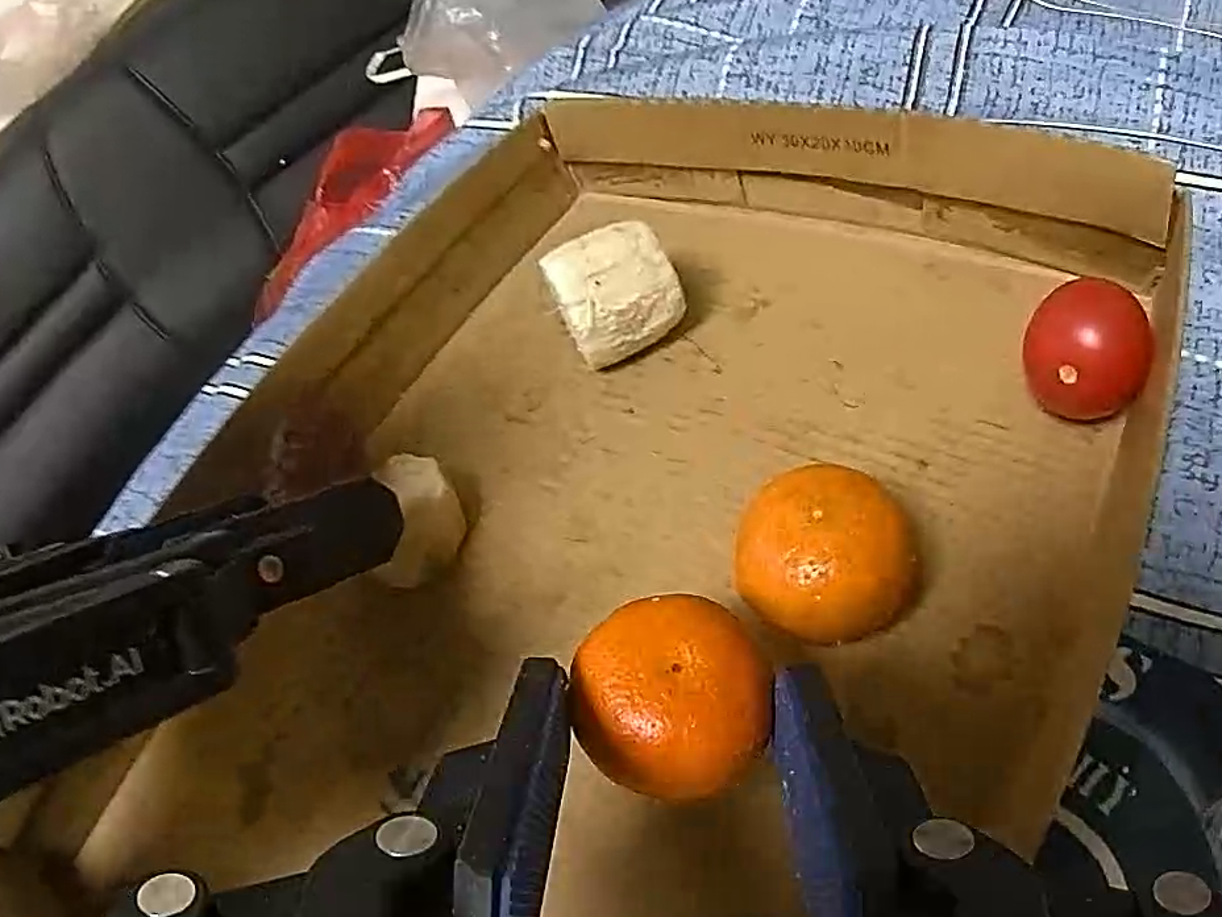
If both were the same real size, which would look bigger in the photo: the date or the orange at 824,552?
Answer: the orange
If the date and the orange at 824,552 were lined up directly in front of the lens without changing how far each is from it, which would be at least partly hidden, the orange at 824,552 or the date?
Answer: the date
Which way, right or left in the camera's view, would the date move if kicked on the side turned away from the orange at 824,552?
Answer: right
Which way would a fan aimed from the date at the orange at 824,552 push the air, right or left as seen by the camera?
Answer: right
